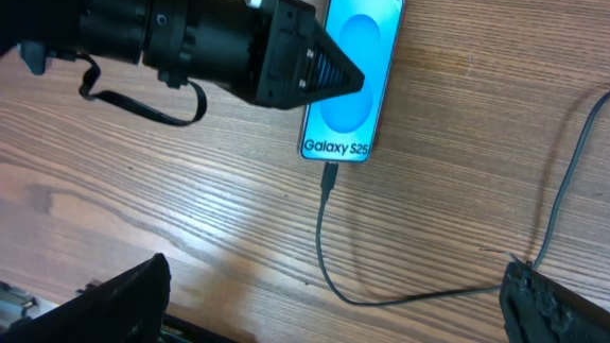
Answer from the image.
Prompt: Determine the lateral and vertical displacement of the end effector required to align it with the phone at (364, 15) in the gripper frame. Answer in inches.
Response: right 0.8; up 2.2

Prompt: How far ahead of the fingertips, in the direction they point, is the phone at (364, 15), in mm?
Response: 224

